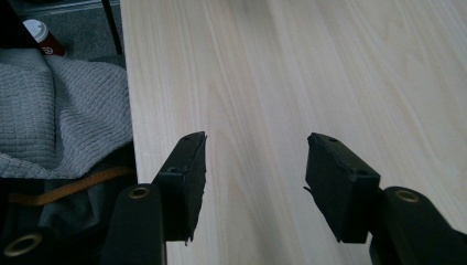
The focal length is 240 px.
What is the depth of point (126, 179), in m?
0.26
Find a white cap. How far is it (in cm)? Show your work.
Location: (36, 27)
Endpoints: (30, 19), (44, 38)
Size in the image = sqrt((44 - 30)**2 + (38 - 19)**2) = 24 px
True size ~ 8.0 cm
Distance from the camera = focal length * true size / size in the image = 240 * 8.0 / 24 = 80.0 cm
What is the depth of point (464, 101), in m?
0.20
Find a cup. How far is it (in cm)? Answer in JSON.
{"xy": [51, 46], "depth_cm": 87.9}
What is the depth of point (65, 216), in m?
0.24
